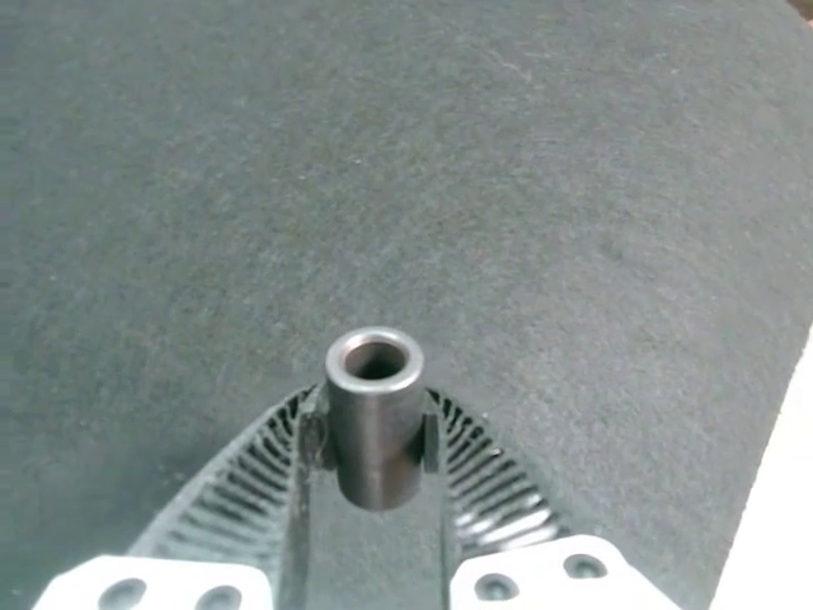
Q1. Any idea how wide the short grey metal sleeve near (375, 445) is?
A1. 1.9 cm

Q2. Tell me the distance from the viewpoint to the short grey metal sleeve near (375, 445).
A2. 11.5 cm

